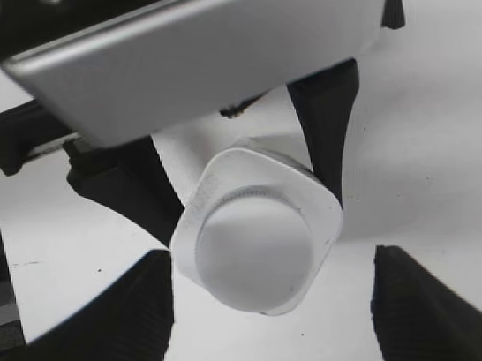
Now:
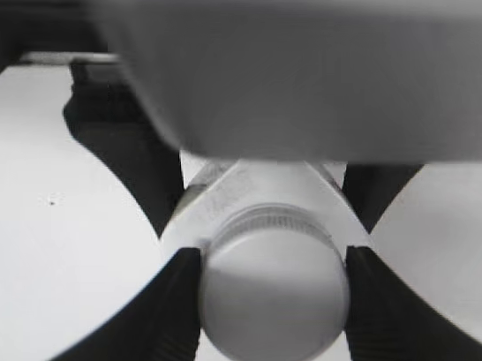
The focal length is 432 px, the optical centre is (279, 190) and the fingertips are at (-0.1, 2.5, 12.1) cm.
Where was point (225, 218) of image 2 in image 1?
[205, 212]
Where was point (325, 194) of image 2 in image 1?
[277, 169]
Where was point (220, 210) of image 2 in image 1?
[201, 209]
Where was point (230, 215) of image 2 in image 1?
[208, 209]
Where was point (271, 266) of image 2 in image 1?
[242, 220]
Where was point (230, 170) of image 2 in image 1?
[201, 179]
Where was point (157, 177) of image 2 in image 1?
[155, 205]
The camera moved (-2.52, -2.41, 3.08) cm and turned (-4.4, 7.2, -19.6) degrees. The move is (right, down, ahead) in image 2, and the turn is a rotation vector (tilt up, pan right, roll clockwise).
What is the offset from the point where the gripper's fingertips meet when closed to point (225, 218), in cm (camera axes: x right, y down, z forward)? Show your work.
Match in image 1: (205, 212)
Lens distortion: small
Corrected for the turn = (205, 212) rotated by (4.4, -7.2, 19.6) degrees = (151, 143)
Disparity in y = 143 − 218 = -75 px
Pixels from centre = 143 − 190 = -47 px
Depth = (focal length × move down − pixels from centre × move ahead) / disparity = (432 × (-2.41) − (-47) × 3.08) / (-75) = (-1041.12 − (-144.76)) / (-75) = -896.36 / (-75) = 12.0 cm
Right of the camera = (x − centre x) × depth / focal length = (225 − 279) × 12.0 / 432 = -1.5 cm
Down from the camera = (y − centre y) × depth / focal length = (218 − 190) × 12.0 / 432 = 0.8 cm
Offset = (right, down, depth) − fingertips = (-1.5, 0.8, 12.0) − (-0.1, 2.5, 12.1) = (-1.4, -1.7, -0.1) cm
If I closed now, would that point be between the fingertips? maybe
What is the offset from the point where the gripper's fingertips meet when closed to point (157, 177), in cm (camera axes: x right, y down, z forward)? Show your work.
Match in image 1: (155, 205)
Lens distortion: small
Corrected for the turn = (155, 205) rotated by (4.4, -7.2, 19.6) degrees = (102, 118)
Disparity in y = 118 − 177 = -59 px
Pixels from centre = 118 − 190 = -72 px
Depth = (focal length × move down − pixels from centre × move ahead) / disparity = (432 × (-2.41) − (-72) × 3.08) / (-59) = (-1041.12 − (-221.76)) / (-59) = -819.36 / (-59) = 13.9 cm
Right of the camera = (x − centre x) × depth / focal length = (157 − 279) × 13.9 / 432 = -3.9 cm
Down from the camera = (y − centre y) × depth / focal length = (177 − 190) × 13.9 / 432 = -0.4 cm
Offset = (right, down, depth) − fingertips = (-3.9, -0.4, 13.9) − (-0.1, 2.5, 12.1) = (-3.8, -2.9, 1.8) cm
If I closed now, would that point be between the fingertips? no
